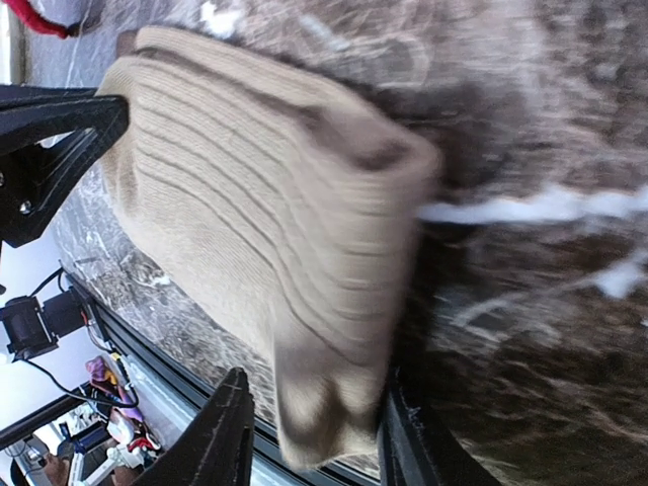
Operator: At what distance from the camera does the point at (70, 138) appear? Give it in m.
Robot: The point at (70, 138) sits about 0.126 m away.
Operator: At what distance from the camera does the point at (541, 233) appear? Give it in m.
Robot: The point at (541, 233) sits about 0.054 m away.
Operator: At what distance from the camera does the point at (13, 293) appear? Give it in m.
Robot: The point at (13, 293) sits about 0.512 m away.
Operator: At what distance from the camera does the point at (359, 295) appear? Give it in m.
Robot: The point at (359, 295) sits about 0.072 m away.
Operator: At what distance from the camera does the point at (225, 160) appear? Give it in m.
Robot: The point at (225, 160) sits about 0.091 m away.
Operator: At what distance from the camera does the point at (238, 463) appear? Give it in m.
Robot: The point at (238, 463) sits about 0.066 m away.
